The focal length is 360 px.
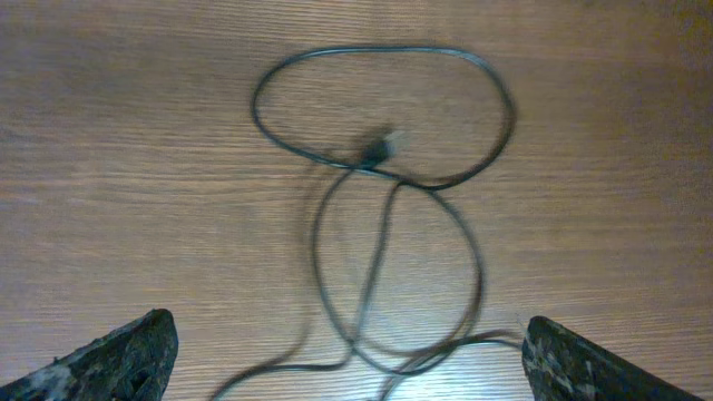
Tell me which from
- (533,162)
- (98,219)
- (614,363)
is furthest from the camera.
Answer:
(533,162)

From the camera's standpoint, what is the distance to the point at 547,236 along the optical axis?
0.260 meters

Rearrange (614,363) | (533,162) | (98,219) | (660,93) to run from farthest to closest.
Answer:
(660,93) → (533,162) → (98,219) → (614,363)

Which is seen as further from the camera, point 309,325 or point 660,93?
point 660,93

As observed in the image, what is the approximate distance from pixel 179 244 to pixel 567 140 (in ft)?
0.913

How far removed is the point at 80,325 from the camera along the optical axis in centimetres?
20.6

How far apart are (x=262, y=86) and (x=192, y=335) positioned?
16.0cm

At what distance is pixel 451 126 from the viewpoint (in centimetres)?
25.2

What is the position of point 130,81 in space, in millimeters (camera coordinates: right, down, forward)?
(-136, -72, 219)

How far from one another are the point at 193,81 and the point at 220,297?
0.135 m

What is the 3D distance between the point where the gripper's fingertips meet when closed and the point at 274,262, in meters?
0.141

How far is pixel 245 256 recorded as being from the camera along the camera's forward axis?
0.224 metres

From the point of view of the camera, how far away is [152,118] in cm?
21.9

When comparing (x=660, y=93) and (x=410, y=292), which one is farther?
(x=660, y=93)

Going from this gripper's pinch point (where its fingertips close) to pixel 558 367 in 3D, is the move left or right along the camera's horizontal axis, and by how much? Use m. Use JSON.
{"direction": "right", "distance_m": 0.046}

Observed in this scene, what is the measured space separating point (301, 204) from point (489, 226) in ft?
0.431

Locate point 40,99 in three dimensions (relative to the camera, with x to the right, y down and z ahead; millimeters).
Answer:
(-183, -58, 210)

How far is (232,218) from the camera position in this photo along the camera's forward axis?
224mm

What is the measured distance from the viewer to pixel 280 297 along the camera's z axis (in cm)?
22.6

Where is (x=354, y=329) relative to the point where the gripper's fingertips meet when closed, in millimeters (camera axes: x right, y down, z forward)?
(1, 49, 138)

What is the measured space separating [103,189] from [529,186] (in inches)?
11.00

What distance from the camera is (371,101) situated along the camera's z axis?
0.244 meters

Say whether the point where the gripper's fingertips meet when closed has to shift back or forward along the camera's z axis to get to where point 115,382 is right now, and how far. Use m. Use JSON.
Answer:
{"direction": "back", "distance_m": 0.023}

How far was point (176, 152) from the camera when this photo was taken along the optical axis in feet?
0.724

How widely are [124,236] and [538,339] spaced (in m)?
0.220

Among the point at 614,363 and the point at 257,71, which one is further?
the point at 257,71

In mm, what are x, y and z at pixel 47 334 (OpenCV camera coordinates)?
(-174, 77, 203)
